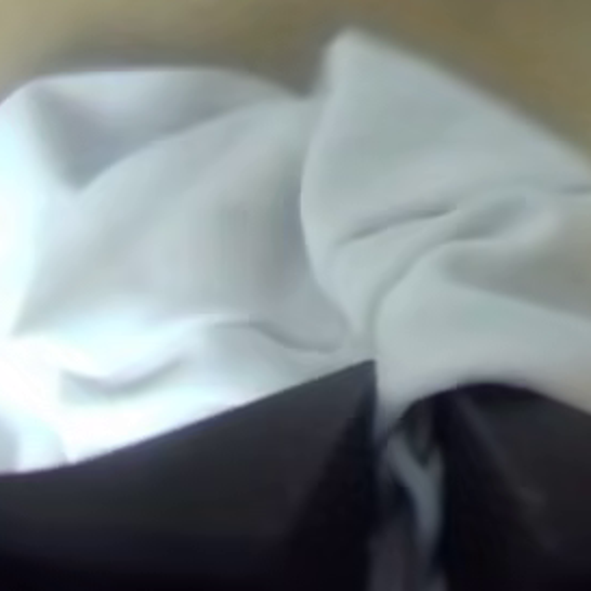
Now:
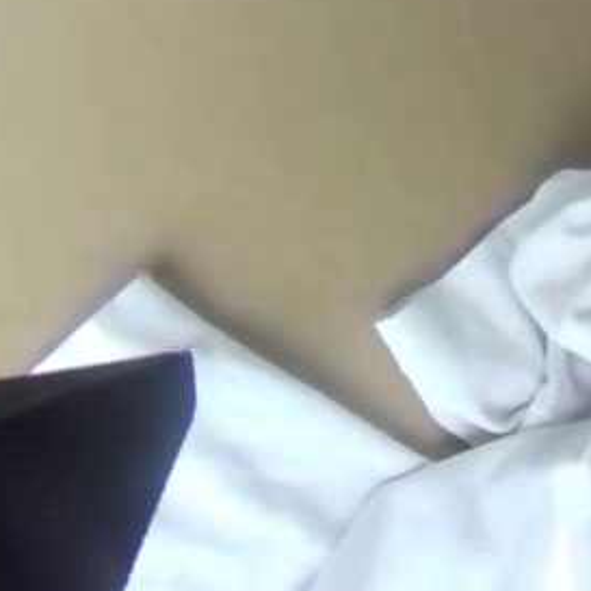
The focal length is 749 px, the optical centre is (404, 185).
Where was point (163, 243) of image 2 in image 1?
out of view
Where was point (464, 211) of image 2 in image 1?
out of view
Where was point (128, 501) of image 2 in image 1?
on the gripper
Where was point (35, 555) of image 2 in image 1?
on the gripper
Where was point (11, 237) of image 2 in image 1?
out of view
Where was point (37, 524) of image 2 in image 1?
on the gripper
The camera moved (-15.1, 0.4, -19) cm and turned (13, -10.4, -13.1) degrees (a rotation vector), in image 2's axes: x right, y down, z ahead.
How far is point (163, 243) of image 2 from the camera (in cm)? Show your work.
In image 1: out of view, so can't triangulate
Depth ≈ 28.1 cm
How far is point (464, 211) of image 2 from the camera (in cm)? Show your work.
In image 1: out of view, so can't triangulate
Depth ≈ 35.9 cm
